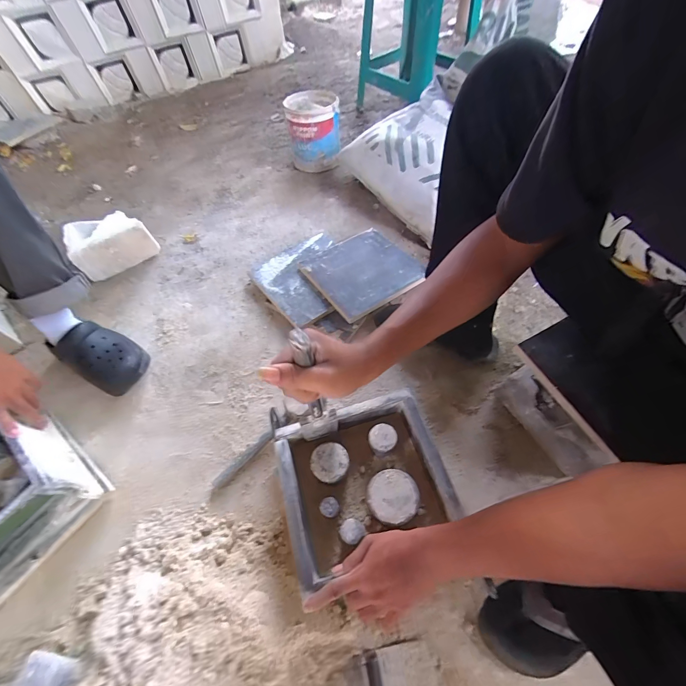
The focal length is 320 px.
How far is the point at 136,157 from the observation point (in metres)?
1.241

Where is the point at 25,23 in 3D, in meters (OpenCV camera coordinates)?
(-1.180, -1.185, 1.192)

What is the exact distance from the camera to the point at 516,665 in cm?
44.4

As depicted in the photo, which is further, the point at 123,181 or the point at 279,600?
the point at 123,181

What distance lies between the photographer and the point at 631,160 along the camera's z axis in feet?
0.747

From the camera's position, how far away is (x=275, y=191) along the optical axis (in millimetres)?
1058

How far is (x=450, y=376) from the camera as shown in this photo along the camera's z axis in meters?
0.691

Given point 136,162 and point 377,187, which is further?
point 136,162

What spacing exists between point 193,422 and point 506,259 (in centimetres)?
63.4

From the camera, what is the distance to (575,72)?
0.229 meters

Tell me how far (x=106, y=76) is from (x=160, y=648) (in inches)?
79.80

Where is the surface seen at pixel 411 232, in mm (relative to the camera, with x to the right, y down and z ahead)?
(198, -319, 926)

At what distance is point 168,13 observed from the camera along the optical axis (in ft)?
4.488

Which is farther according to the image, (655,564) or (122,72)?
(122,72)

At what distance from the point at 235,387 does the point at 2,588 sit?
46.0 centimetres

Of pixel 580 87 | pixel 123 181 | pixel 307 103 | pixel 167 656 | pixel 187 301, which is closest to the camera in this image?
pixel 580 87

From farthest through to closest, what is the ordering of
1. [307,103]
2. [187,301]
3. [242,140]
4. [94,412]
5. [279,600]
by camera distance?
[242,140]
[307,103]
[187,301]
[94,412]
[279,600]

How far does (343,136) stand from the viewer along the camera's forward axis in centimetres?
123.6

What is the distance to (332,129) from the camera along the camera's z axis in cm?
104.5

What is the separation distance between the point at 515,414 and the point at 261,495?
50.2cm

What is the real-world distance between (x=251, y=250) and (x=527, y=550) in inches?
35.25

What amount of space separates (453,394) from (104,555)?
27.24 inches

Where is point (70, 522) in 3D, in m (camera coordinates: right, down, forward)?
(-0.471, 0.311, 0.556)
